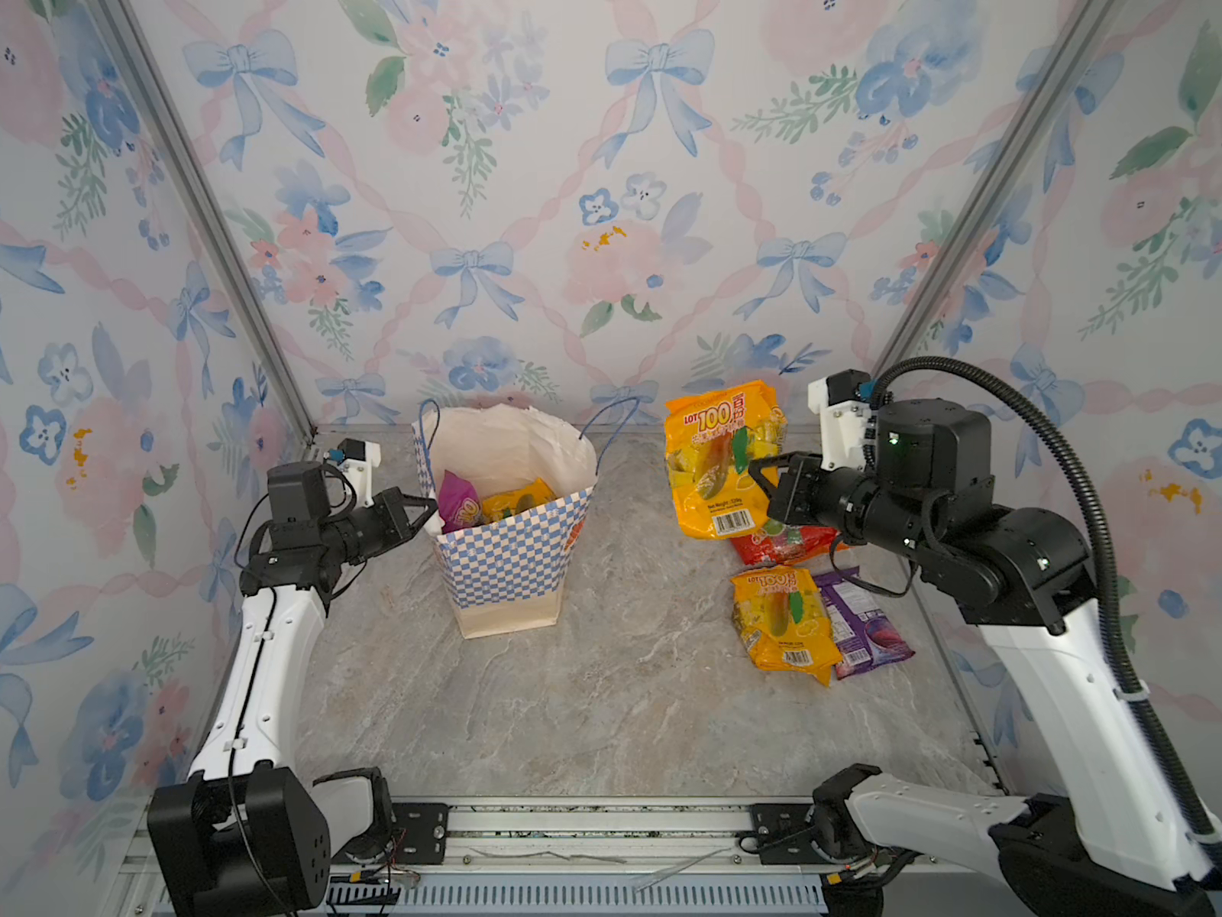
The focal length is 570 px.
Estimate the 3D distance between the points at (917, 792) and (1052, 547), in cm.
35.5
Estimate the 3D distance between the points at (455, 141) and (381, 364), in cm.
44.6
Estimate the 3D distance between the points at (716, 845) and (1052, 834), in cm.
41.2
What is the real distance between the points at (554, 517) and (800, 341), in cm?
67.1
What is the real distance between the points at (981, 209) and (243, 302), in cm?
120.3
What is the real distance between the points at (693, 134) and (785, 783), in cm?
93.9
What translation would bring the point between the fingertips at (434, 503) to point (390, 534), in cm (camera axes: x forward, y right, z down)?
-9.5, -3.4, 3.5
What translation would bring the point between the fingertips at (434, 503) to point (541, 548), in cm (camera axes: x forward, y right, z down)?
2.4, 14.8, 6.4
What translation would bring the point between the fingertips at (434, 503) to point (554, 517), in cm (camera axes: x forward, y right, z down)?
0.5, 16.5, 2.0
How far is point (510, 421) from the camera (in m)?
0.916
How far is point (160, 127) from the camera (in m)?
0.781
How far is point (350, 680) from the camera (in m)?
0.889
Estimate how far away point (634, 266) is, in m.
0.988
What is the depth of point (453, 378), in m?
1.178
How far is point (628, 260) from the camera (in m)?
0.982
